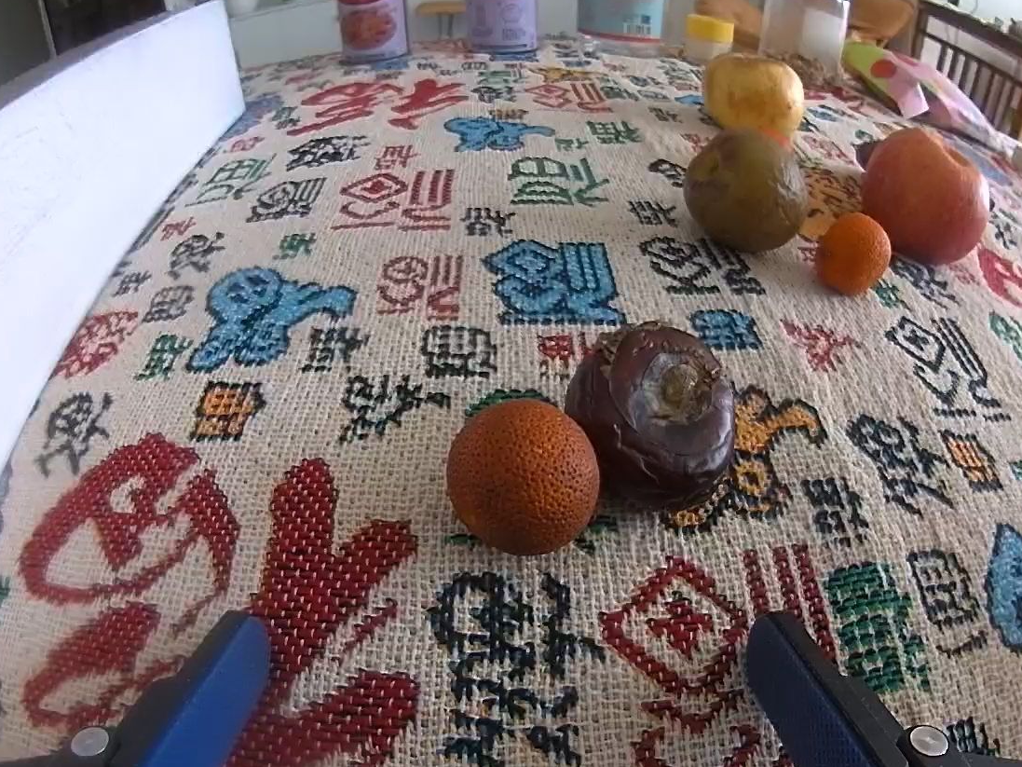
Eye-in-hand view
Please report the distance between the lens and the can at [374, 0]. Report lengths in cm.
About 37.0 cm

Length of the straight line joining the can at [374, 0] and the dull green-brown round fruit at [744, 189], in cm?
About 40.4 cm

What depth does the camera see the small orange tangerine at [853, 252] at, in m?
About 0.170 m

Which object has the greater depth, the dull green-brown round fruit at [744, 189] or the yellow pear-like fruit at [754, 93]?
The yellow pear-like fruit

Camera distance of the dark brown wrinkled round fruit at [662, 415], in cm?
About 12.1 cm

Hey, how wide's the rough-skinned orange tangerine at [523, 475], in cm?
About 3.1 cm

